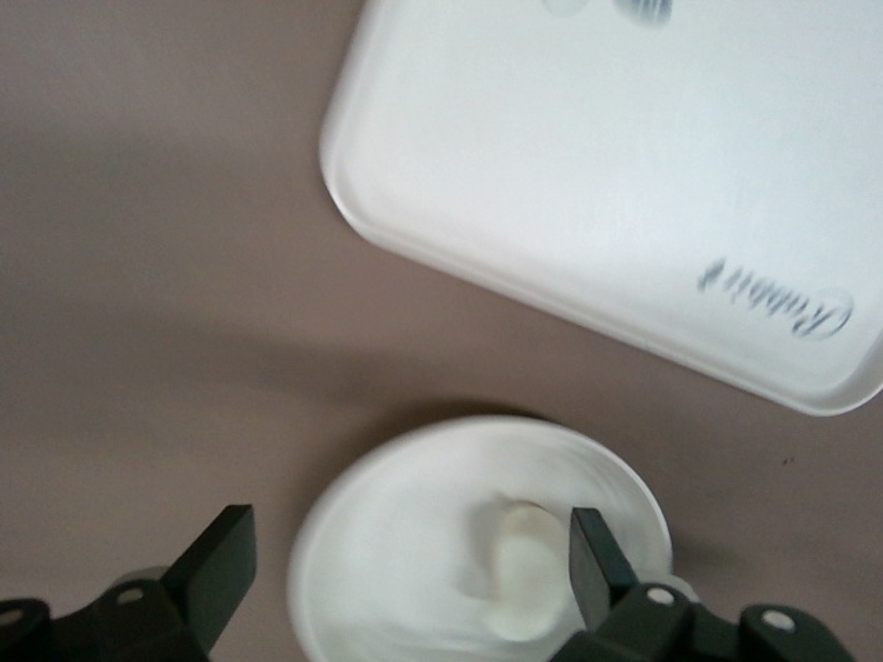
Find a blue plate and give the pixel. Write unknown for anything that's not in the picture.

unknown

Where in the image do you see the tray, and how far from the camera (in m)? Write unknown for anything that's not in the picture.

592,181, 0.25 meters

